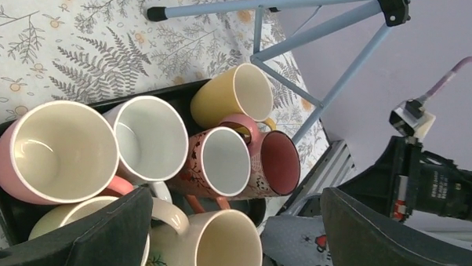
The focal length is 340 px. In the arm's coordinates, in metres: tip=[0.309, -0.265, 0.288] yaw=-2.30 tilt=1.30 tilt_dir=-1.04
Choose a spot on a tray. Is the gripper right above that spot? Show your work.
Tray: at (18, 214)
Where the gripper would land: (35, 219)
Error right in the picture ≈ -0.015 m
Error up in the picture ≈ 0.003 m
Picture right, in the arm's axes = (cos(yaw), sin(yaw)) = (cos(-2.30), sin(-2.30)) = (-0.666, -0.746)
Picture up, in the arm's axes = (-sin(yaw), cos(yaw)) = (0.746, -0.666)
Move = error right × picture right + error up × picture up = -0.015 × (-0.666, -0.746) + 0.003 × (0.746, -0.666) = (0.012, 0.009) m
New position = tip + move = (0.309, -0.265) + (0.012, 0.009) = (0.321, -0.256) m
Distance to move = √(0.012² + 0.009²) = 0.015 m
Lined up (within 0.02 m)? 0.015 < 0.02, so yes
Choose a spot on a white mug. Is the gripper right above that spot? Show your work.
White mug: at (145, 122)
Where the gripper would land: (35, 219)
Error right in the picture ≈ 0.085 m
Error up in the picture ≈ 0.113 m
Picture right, in the arm's axes = (cos(yaw), sin(yaw)) = (cos(-2.30), sin(-2.30)) = (-0.666, -0.746)
Picture up, in the arm's axes = (-sin(yaw), cos(yaw)) = (0.746, -0.666)
Move = error right × picture right + error up × picture up = 0.085 × (-0.666, -0.746) + 0.113 × (0.746, -0.666) = (0.028, -0.139) m
New position = tip + move = (0.309, -0.265) + (0.028, -0.139) = (0.337, -0.404) m
Distance to move = √(0.028² + (-0.139)²) = 0.142 m
Lined up (within 0.02 m)? 0.142 ≥ 0.02, so no
